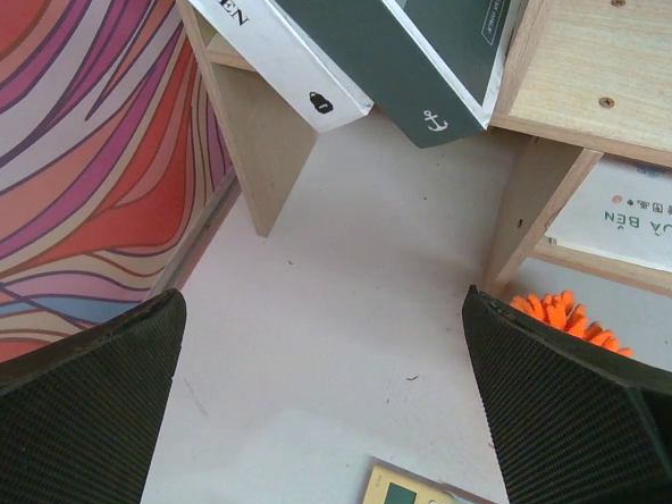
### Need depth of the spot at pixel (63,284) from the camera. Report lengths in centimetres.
Approximately 40.3 cm.

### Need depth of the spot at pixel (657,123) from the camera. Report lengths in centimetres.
Approximately 24.1 cm.

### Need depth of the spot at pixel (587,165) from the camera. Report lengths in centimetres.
Approximately 25.9 cm.

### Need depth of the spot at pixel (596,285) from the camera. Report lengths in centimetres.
Approximately 46.8 cm.

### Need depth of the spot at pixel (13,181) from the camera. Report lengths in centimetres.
Approximately 32.3 cm.

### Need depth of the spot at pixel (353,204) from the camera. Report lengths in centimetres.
Approximately 52.4 cm.

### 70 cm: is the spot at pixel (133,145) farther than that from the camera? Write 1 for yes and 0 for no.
0

